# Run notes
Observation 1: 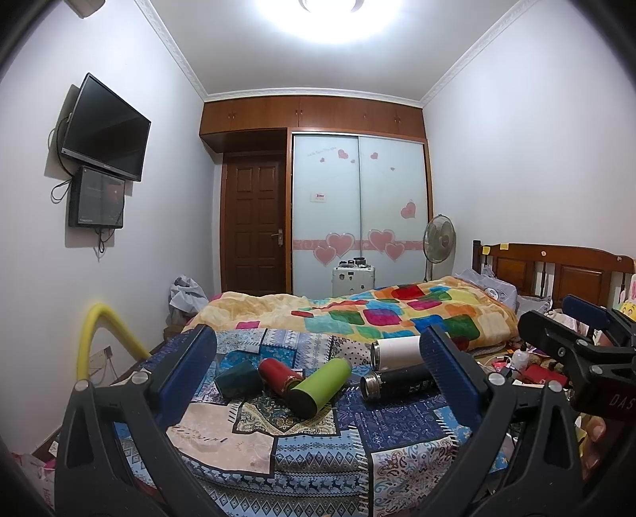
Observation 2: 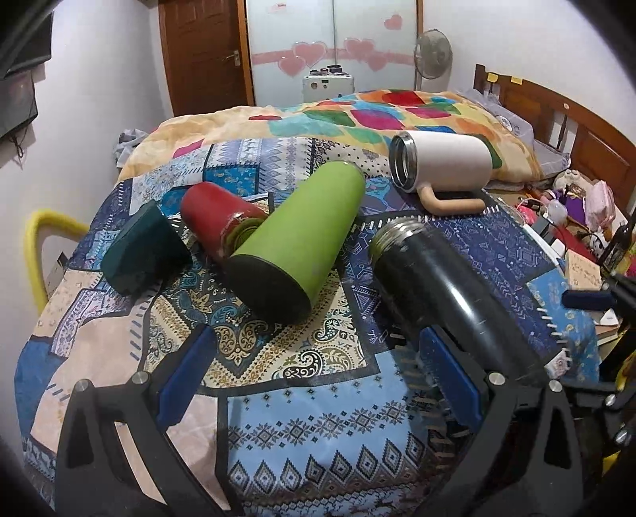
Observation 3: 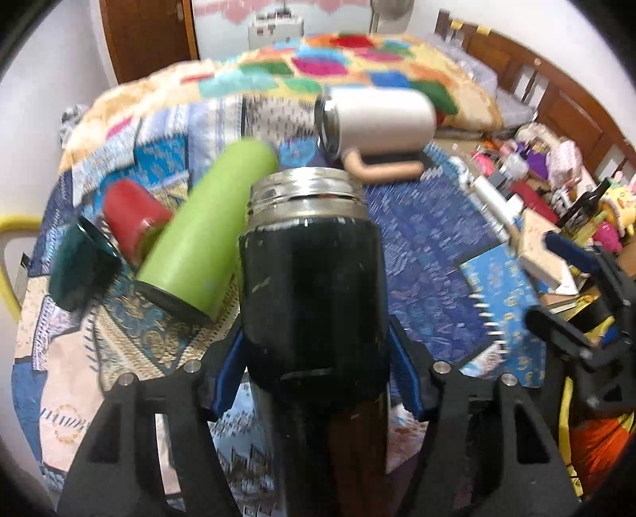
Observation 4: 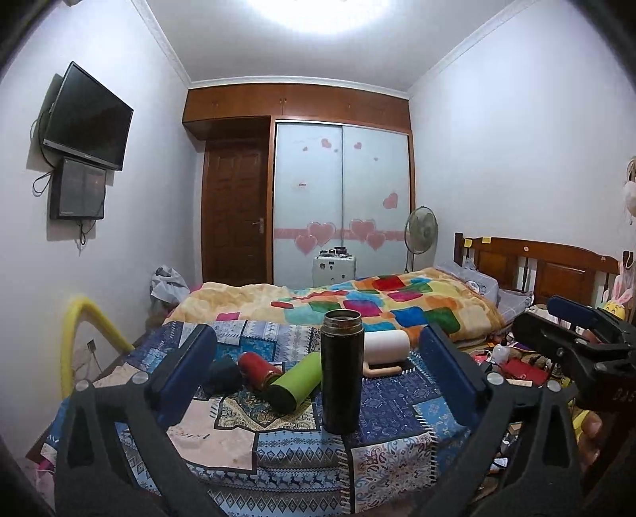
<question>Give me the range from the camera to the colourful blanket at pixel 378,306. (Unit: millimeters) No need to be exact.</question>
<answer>Depth: 1081 mm.</answer>
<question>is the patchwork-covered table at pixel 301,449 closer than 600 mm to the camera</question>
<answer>Yes</answer>
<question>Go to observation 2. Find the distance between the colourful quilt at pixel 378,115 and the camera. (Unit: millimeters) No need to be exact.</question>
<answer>The depth is 686 mm.</answer>
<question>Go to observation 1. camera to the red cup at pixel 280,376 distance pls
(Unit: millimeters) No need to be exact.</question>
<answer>About 436 mm from the camera.</answer>
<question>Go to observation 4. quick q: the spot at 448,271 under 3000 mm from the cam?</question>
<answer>Yes</answer>
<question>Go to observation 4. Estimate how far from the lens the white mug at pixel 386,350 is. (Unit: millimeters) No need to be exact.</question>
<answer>I'd estimate 520 mm.</answer>
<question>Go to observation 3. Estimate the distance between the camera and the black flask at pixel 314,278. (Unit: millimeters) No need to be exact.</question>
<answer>Maybe 81 mm.</answer>
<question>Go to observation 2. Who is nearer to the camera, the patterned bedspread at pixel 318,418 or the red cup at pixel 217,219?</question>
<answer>Going with the patterned bedspread.</answer>
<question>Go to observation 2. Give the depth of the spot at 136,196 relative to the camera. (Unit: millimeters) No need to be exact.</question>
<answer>Looks like 482 mm.</answer>
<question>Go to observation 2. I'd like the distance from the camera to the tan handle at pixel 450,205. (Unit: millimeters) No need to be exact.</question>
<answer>Approximately 253 mm.</answer>
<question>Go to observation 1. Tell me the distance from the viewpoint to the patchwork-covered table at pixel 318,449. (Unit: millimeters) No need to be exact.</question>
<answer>Its depth is about 270 mm.</answer>
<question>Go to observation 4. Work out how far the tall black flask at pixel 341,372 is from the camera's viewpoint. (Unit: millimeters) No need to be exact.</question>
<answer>The depth is 310 mm.</answer>
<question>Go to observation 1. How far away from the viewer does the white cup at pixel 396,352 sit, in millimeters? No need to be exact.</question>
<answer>It's roughly 505 mm from the lens.</answer>
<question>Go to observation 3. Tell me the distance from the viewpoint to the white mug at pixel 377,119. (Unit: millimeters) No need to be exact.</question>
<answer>It's 225 mm away.</answer>
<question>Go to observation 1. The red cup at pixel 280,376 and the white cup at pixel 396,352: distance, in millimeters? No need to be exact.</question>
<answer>Looks like 260 mm.</answer>
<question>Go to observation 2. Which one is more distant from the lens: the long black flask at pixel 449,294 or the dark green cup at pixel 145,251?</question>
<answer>It would be the dark green cup.</answer>
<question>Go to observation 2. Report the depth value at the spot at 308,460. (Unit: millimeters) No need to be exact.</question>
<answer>Somewhere near 96 mm.</answer>
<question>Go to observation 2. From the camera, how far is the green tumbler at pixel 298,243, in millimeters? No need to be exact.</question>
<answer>Around 152 mm.</answer>
